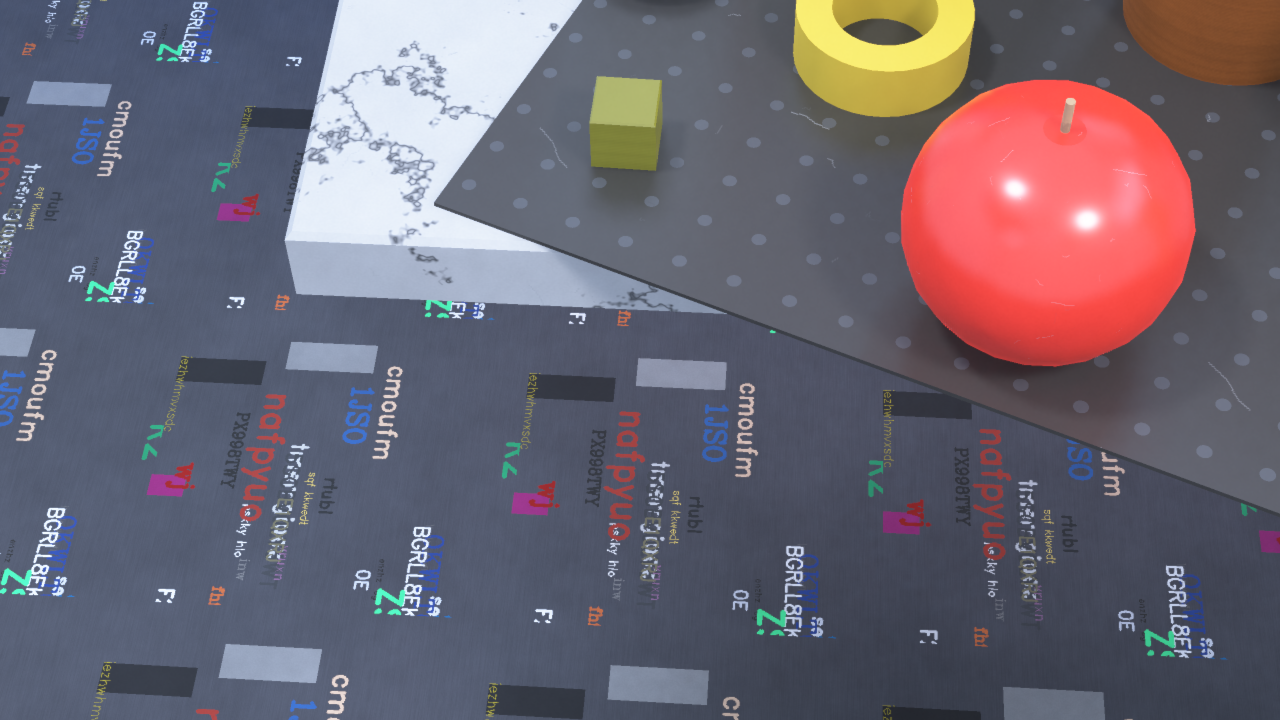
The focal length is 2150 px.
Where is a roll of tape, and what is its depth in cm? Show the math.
Pixel: (883, 67)
Opposite edges: (794, 58), (968, 58)
Apparent size = 968 − 794 = 174 px
Real size ≈ 5.2 cm
Distance = focal length × real size ÷ apparent size = 2150 × 5.2 ÷ 174 = 64.3 cm
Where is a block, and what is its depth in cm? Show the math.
Pixel: (626, 123)
Opposite edges: (622, 168), (628, 78)
Apparent size = √((628 − 622)² + (168 − 78)²) = 90 px
Real size ≈ 2.6 cm
Distance = focal length × real size ÷ apparent size = 2150 × 2.6 ÷ 90 = 62.1 cm
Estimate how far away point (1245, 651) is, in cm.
130.0
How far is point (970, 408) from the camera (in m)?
1.415
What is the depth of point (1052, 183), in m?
0.537
